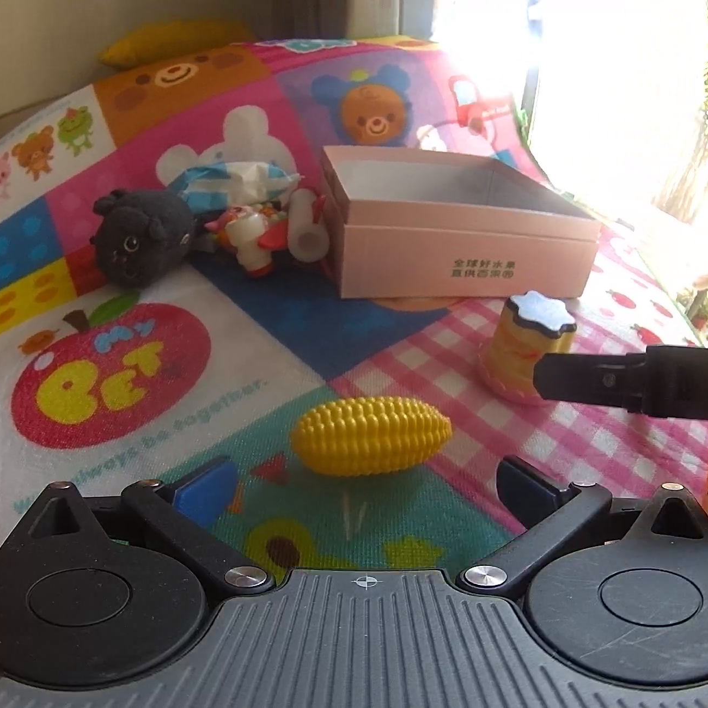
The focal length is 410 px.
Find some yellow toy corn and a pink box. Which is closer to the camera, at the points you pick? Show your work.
Yellow toy corn: at (380, 433), depth ≈ 14.6 cm
Pink box: at (416, 222), depth ≈ 24.1 cm
Compare the depths: 14.6 < 24.1
Answer: yellow toy corn
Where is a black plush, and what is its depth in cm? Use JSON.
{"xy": [144, 235], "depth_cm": 23.3}
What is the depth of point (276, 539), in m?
0.138
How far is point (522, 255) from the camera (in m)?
0.263
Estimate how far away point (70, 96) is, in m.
0.316
